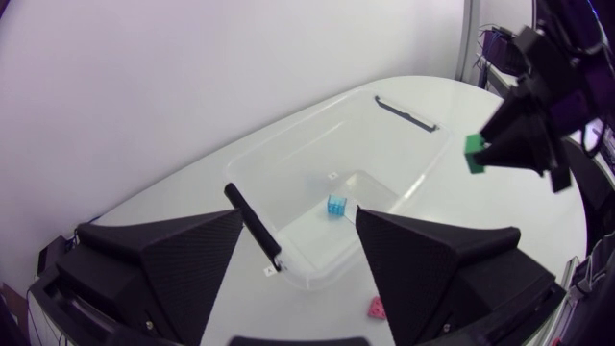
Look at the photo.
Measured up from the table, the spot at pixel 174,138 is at 9 cm.
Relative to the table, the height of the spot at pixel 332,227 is 0 cm.
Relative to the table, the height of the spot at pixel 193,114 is 13 cm.
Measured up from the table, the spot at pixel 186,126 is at 11 cm.
